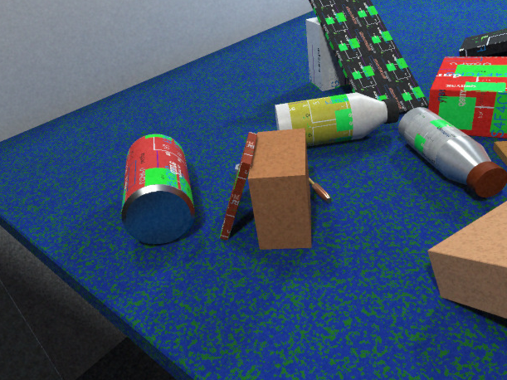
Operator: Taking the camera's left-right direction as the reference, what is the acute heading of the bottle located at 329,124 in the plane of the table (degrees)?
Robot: 3°
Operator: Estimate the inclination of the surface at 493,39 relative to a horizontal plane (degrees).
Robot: 13°
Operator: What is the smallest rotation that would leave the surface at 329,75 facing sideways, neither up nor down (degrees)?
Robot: 0°
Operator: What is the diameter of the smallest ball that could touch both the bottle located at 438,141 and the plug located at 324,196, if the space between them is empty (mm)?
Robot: 109 millimetres
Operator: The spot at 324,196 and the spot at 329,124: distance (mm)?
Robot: 111 millimetres
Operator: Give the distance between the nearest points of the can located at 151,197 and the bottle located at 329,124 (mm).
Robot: 114 millimetres
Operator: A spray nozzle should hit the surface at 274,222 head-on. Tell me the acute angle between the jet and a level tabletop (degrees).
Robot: 0°
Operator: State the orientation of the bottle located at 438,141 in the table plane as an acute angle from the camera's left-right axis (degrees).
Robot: 80°
